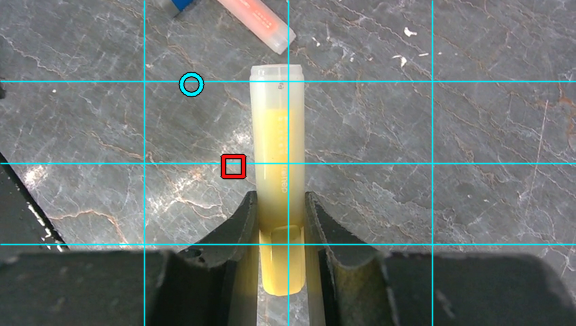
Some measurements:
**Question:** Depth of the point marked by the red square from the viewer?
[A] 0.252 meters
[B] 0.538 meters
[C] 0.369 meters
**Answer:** [A] 0.252 meters

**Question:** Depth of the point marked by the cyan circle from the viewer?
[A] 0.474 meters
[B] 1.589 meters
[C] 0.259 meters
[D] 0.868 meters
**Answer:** [C] 0.259 meters

